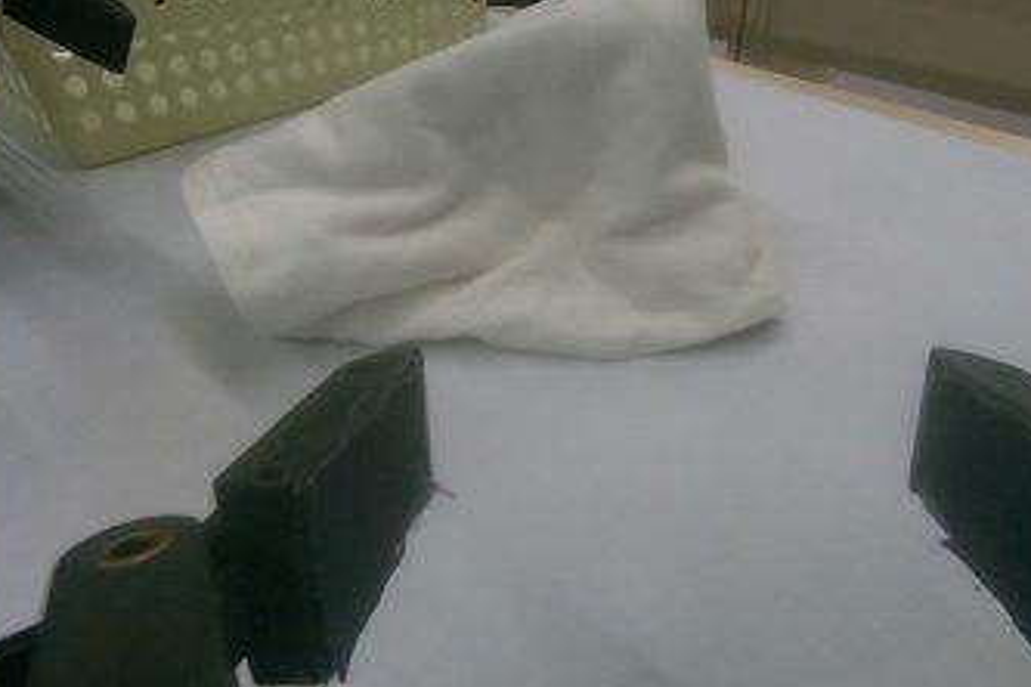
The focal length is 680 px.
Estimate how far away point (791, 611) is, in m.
0.15
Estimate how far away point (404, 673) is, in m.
0.14
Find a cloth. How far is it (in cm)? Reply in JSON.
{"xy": [500, 230], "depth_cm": 22.8}
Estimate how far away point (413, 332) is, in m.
0.22
